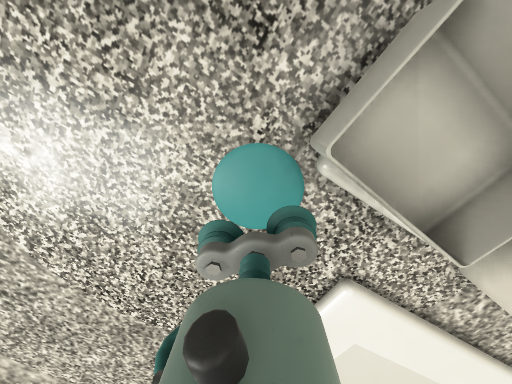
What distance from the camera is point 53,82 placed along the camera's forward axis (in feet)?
0.656

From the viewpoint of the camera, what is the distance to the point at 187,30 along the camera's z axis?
18.1 cm

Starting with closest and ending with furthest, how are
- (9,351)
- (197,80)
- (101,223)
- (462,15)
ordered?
(462,15) → (197,80) → (101,223) → (9,351)

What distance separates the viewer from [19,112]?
212 mm

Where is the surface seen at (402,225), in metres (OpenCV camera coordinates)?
(0.175, 0.040, 0.231)

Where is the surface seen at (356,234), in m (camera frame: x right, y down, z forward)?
(0.135, 0.057, 0.260)

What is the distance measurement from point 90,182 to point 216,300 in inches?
10.66

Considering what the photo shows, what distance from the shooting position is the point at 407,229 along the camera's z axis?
0.768 feet

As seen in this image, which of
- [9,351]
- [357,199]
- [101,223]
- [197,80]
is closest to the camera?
[197,80]

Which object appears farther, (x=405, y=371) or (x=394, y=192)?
(x=405, y=371)

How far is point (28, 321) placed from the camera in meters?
0.346

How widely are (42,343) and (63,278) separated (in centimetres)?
19.7

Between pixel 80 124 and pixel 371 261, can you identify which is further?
pixel 371 261

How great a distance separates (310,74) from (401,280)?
0.312 m

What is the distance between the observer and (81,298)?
320mm

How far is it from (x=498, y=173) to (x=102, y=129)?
420mm

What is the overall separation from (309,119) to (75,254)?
1.226 ft

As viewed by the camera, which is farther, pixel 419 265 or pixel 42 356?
pixel 42 356

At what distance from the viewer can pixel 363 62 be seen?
187 mm

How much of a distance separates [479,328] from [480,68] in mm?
415

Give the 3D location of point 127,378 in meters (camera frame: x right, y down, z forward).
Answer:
(-0.271, 0.394, 0.408)

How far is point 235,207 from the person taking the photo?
0.242 metres

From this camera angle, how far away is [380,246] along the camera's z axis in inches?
10.49
